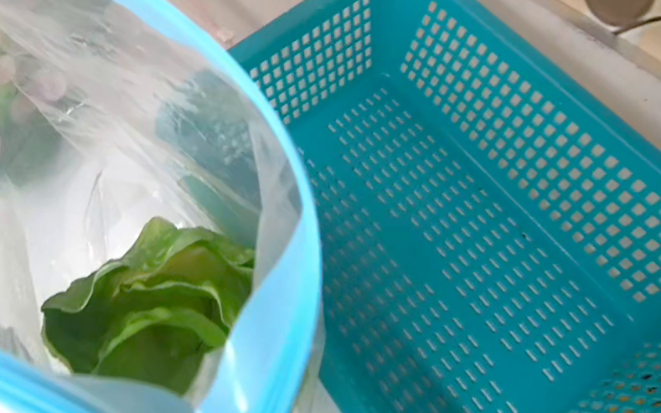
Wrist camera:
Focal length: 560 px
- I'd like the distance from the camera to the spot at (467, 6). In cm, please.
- Approximately 46.0 cm
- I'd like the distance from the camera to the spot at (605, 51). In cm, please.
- Approximately 59.3 cm
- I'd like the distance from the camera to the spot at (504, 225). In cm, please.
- Approximately 50.6 cm
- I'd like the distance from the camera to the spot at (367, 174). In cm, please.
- Approximately 51.2 cm
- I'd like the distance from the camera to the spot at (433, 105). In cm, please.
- Approximately 52.9 cm
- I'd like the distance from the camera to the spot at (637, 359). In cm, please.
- Approximately 45.5 cm
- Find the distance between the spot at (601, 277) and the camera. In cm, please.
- Approximately 48.7 cm
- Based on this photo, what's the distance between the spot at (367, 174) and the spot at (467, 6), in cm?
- Approximately 15.0 cm
